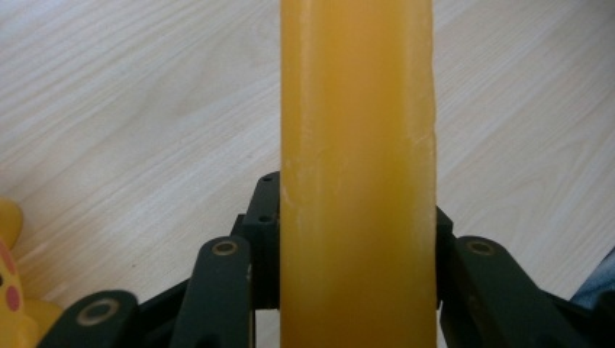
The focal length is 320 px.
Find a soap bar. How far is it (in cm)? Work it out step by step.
Location: (357, 206)
Opposite edges: (282, 173), (434, 173)
Apparent size = 434 − 282 = 152 px
True size ≈ 3.3 cm
Distance = focal length × true size ÷ apparent size = 320 × 3.3 ÷ 152 = 6.9 cm
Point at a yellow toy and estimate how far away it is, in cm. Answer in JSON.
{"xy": [22, 324], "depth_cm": 12.6}
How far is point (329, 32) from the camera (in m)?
0.065
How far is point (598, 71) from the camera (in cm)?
24.4
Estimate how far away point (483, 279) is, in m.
0.061
